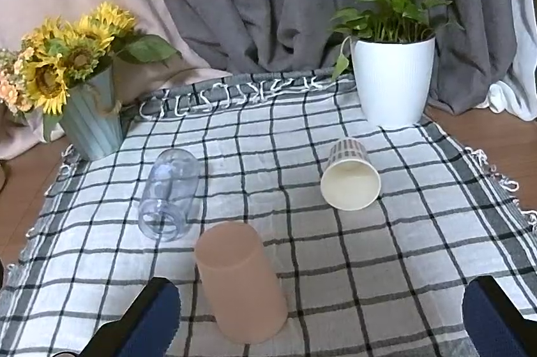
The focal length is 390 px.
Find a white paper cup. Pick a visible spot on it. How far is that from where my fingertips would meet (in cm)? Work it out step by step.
Where the fingertips would meet: at (324, 281), depth ~ 12.9 cm
White paper cup: at (348, 186), depth ~ 48.8 cm
Ahead = object depth - fingertip depth = 48.8 - 12.9 = 35.9 cm
Right of the fingertips ~ 3.3 cm
Down from the fingertips ~ -2.0 cm
Distance = sqrt(ahead**2 + right**2 + down**2) = sqrt(35.9**2 + 3.3**2 + (-2.0)**2) = 36.1 cm
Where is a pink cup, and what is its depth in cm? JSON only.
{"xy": [246, 298], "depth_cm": 32.2}
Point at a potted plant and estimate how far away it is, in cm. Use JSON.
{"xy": [391, 36], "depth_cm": 59.9}
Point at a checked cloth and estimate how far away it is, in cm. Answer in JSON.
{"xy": [373, 350], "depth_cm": 33.8}
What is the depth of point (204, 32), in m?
0.742
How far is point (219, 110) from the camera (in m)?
0.769
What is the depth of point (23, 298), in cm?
39.5
